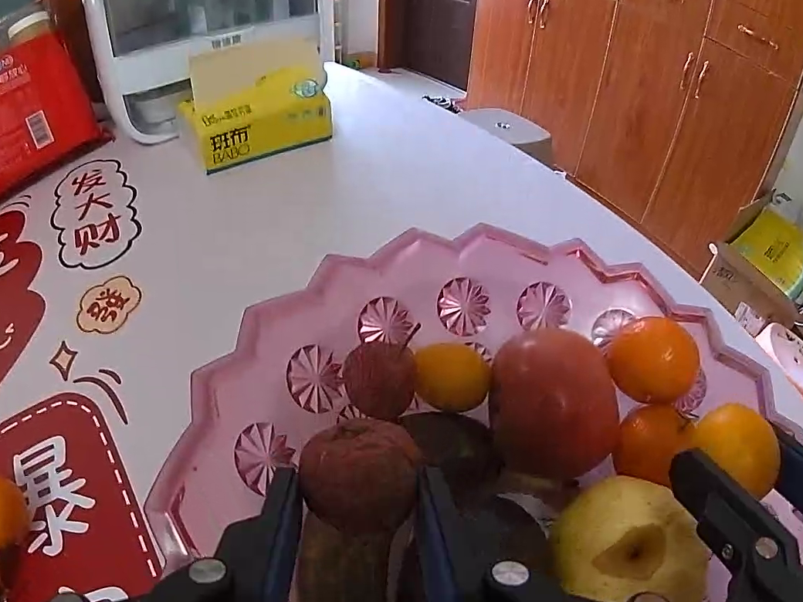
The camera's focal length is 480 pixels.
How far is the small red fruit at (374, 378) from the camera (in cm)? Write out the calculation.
Real span ≈ 3.1 cm
Edge pixels: (341, 372), (416, 386)
Apparent span = √((416 - 341)² + (386 - 372)²) = 76 px
Distance = focal length · real span / apparent span = 480 · 3.1 / 76 = 19.6 cm
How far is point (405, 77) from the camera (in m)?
2.698
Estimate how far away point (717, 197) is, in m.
1.145
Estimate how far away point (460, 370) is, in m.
0.200
